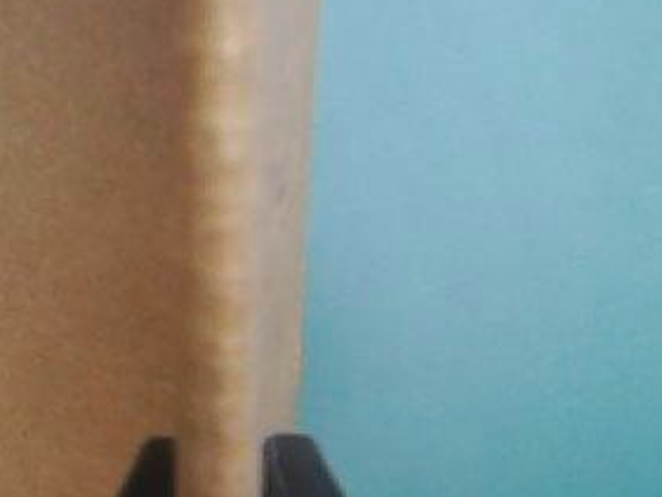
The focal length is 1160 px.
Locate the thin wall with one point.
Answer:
(234,156)

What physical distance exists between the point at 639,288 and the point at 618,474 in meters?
0.045

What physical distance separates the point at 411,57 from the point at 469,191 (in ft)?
0.116

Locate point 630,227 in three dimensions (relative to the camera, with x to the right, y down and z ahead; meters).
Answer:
(0.072, -0.005, 0.290)

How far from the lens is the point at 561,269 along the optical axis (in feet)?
0.946

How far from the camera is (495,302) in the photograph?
28.6 centimetres

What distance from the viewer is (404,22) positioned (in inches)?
11.06

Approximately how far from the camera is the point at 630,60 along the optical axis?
11.39 inches

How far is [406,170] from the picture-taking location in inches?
11.11

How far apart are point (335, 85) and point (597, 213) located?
7.0 cm

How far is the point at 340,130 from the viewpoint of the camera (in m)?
0.279

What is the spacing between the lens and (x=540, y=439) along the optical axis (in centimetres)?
28.8

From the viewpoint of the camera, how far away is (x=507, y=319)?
0.940 feet

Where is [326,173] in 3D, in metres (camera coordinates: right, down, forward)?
(-0.001, -0.018, 0.279)

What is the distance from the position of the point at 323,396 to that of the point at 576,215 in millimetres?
75
